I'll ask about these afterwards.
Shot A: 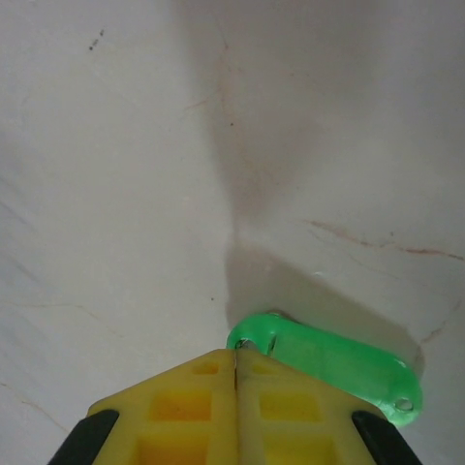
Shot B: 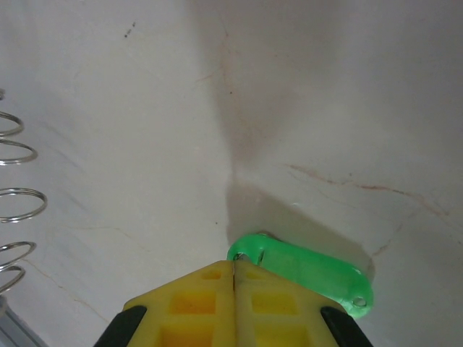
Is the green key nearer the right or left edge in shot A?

right

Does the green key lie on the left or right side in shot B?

right

